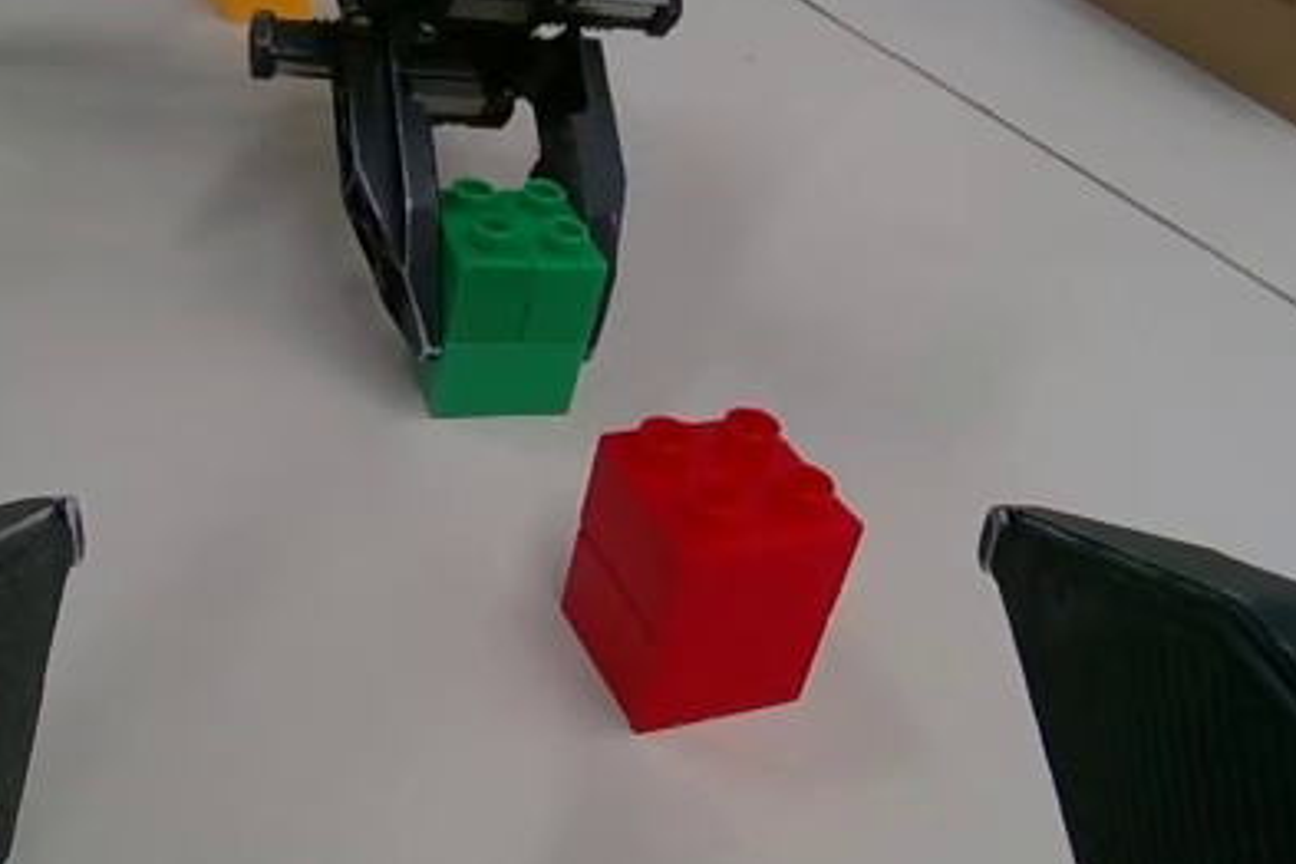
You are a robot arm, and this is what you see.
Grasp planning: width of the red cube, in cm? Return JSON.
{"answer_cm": 4.1}
